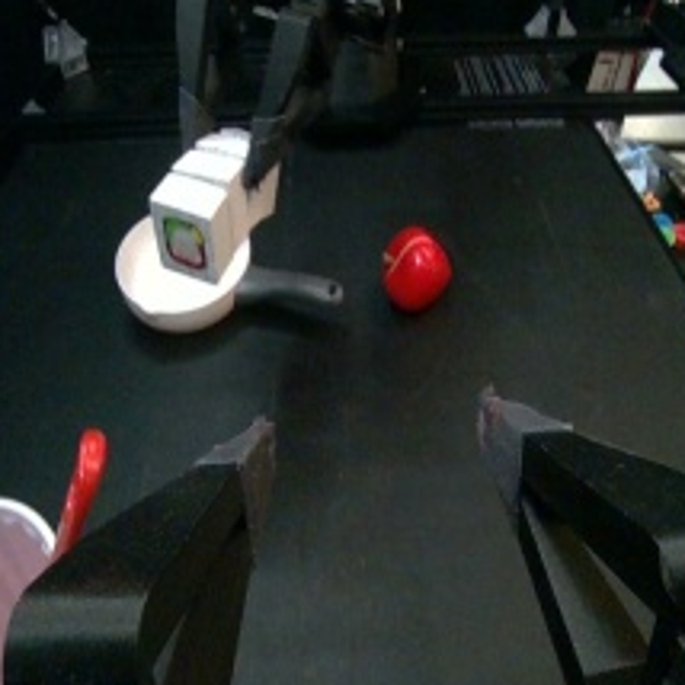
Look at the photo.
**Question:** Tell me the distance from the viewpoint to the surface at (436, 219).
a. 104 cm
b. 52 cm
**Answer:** b

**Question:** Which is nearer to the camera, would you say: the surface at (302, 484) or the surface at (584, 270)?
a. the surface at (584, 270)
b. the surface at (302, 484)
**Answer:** b

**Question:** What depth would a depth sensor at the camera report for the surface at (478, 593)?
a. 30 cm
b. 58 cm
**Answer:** a

